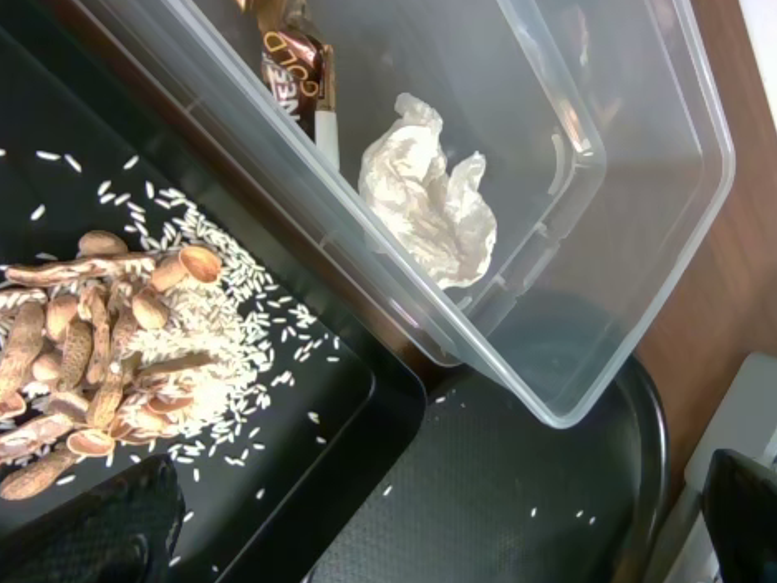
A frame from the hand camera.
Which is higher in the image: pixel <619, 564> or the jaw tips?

the jaw tips

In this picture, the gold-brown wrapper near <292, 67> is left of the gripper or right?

left

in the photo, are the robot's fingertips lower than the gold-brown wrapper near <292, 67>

yes

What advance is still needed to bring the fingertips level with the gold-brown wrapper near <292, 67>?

about 163 millimeters

